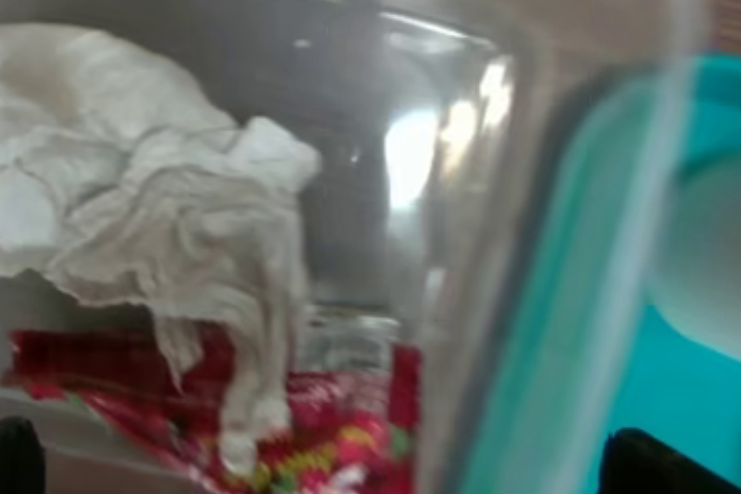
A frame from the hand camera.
From the end effector fingertips to the teal plastic tray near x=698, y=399 it is 218 mm.
